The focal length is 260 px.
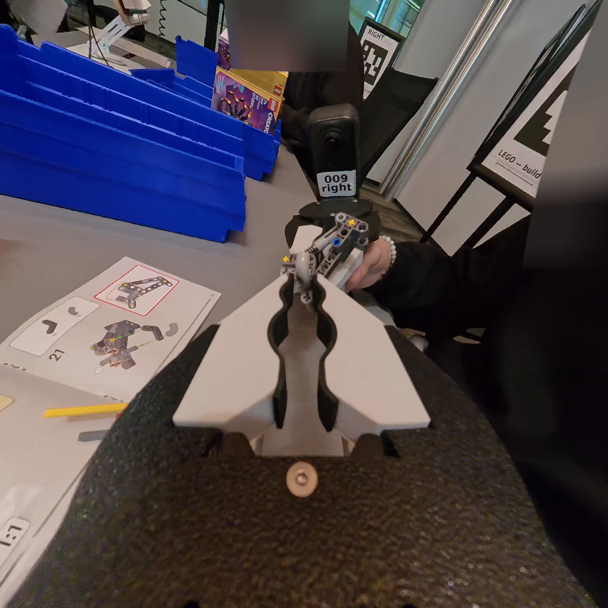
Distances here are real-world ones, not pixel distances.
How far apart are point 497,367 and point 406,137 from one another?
13.655ft

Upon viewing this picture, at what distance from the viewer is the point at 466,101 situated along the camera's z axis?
2897 millimetres

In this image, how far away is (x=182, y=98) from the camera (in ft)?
1.235

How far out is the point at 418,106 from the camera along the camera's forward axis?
92.4cm

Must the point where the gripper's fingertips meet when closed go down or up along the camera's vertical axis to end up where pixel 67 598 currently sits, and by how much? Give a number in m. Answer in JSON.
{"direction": "down", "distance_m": 0.057}

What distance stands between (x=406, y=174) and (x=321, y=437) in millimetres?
4214

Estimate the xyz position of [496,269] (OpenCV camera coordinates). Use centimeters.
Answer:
(26.9, -4.9, 35.7)

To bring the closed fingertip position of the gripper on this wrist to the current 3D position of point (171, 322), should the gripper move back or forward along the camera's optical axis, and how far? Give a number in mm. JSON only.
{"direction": "forward", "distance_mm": 79}

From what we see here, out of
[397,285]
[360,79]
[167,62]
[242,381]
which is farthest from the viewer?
[167,62]

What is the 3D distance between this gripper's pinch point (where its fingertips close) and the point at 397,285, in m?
0.240

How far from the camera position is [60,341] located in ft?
0.605

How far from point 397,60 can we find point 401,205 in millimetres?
1656

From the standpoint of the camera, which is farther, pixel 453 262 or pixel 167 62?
pixel 167 62

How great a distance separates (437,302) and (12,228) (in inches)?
19.46

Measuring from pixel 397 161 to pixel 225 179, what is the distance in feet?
13.249

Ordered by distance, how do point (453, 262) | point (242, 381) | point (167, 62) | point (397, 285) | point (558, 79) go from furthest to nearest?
point (167, 62), point (558, 79), point (453, 262), point (397, 285), point (242, 381)

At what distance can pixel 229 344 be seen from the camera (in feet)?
0.287

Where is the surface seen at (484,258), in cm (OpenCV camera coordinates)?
(26.7, -6.7, 37.7)

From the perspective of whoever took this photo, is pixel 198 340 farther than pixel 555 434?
No

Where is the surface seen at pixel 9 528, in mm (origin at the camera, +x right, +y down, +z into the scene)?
(-136, 104, 118)

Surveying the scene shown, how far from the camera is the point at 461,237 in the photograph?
107.19 inches

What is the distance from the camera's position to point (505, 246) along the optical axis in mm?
357

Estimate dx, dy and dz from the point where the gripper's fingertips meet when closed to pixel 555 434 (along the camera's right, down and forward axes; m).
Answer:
(0.231, 0.134, 0.082)

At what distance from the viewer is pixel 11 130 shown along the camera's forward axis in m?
0.221

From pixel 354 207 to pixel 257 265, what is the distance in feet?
0.482

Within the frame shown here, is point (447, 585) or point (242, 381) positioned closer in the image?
point (447, 585)

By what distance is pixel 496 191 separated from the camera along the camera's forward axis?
2450mm
